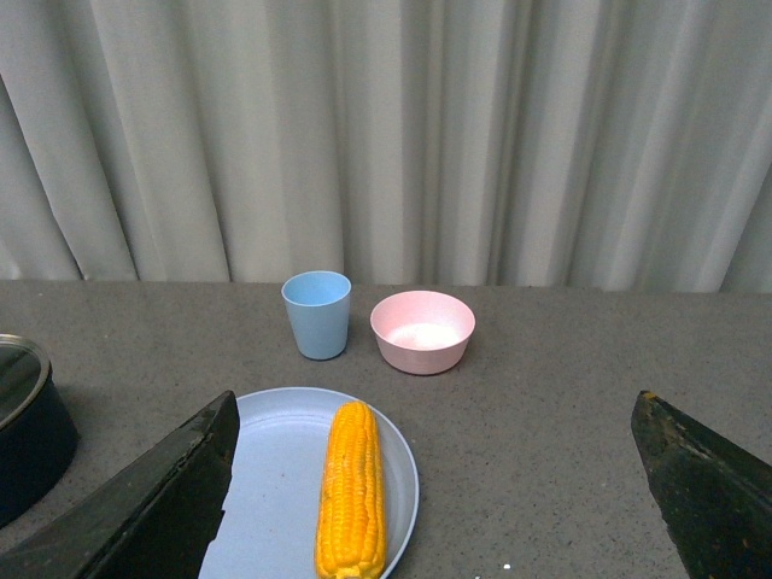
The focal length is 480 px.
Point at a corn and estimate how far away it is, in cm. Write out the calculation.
Pixel: (352, 518)
Edges: (321, 489), (382, 489)
Apparent span = 382 − 321 = 61 px
Real span ≈ 4.5 cm
Depth = focal length × real span ÷ apparent span = 480 × 4.5 ÷ 61 = 35.4 cm
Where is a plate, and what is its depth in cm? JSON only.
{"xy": [267, 533], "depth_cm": 36.6}
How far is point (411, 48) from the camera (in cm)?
56.1
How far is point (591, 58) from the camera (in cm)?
55.8
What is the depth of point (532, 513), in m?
0.383
